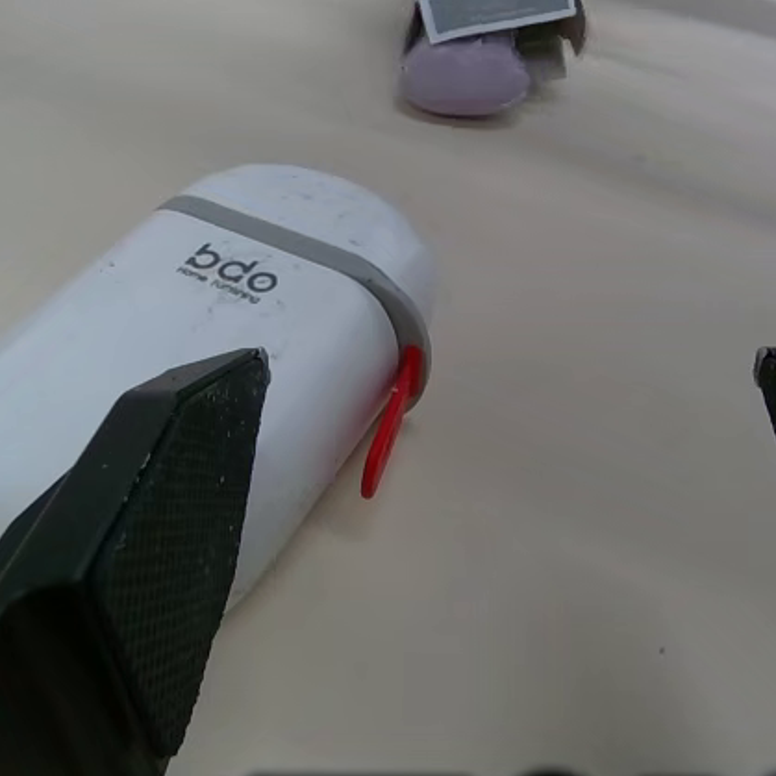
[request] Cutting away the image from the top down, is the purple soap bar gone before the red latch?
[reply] Yes
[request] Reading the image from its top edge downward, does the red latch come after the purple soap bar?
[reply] Yes
